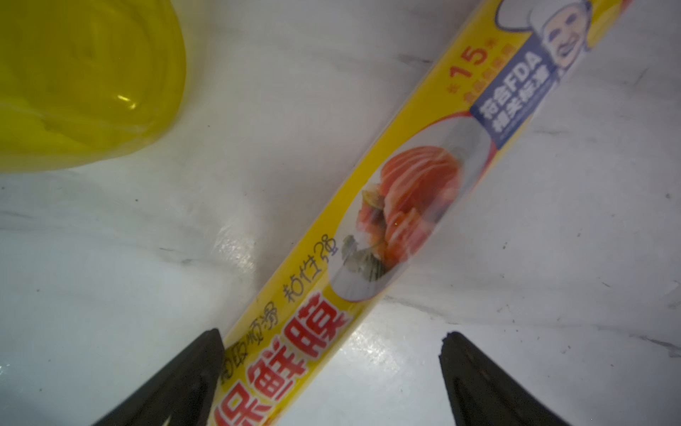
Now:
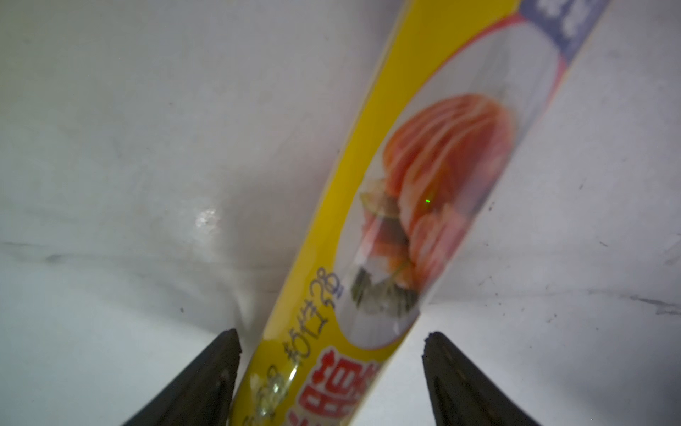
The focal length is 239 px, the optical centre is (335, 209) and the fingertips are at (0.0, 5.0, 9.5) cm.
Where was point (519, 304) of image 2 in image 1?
[534, 333]
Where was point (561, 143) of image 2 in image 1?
[556, 200]
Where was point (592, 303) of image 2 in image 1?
[602, 339]
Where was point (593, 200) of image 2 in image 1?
[589, 246]
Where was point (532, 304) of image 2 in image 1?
[547, 334]
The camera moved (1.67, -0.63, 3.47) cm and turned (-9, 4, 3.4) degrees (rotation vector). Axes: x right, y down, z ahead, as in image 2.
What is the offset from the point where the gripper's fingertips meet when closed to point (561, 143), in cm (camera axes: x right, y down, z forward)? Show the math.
In image 1: (556, 200)
Lens distortion: small
With the camera's turn undone = (556, 200) rotated by (9, -4, -3.4) degrees = (529, 151)
Parallax in x = 529 − 561 = -32 px
Pixels from centre = 529 − 335 = 194 px
Depth = (focal length × move right − pixels from centre × move ahead) ÷ parallax = (239 × 1.67 − 194 × 3.47) ÷ (-32) = (399.13 − 673.18) ÷ (-32) = -274.05 ÷ (-32) = 8.6 cm
Right of the camera ≈ 8.1 cm
Down from the camera ≈ -2.2 cm
From the fingertips = (right, down, depth) − fingertips = (8.1, -2.2, 8.6) − (0.0, 5.0, 9.5) = (8.1, -7.2, -0.9) cm
Between the fingers? no
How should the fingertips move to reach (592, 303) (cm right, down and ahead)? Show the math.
In image 1: (602, 339)
Lens distortion: small
With the camera's turn undone = (602, 339) rotated by (9, -4, -3.4) degrees = (558, 274)
Parallax in x = 558 − 592 = -34 px
Pixels from centre = 558 − 335 = 223 px
Depth = (focal length × move right − pixels from centre × move ahead) ÷ parallax = (239 × 1.67 − 223 × 3.47) ÷ (-34) = (399.13 − 773.81) ÷ (-34) = -374.68 ÷ (-34) = 11.0 cm
Right of the camera ≈ 11.9 cm
Down from the camera ≈ 4.1 cm
From the fingertips = (right, down, depth) − fingertips = (11.9, 4.1, 11.0) − (0.0, 5.0, 9.5) = (11.9, -0.9, 1.5) cm
Between the fingers? no
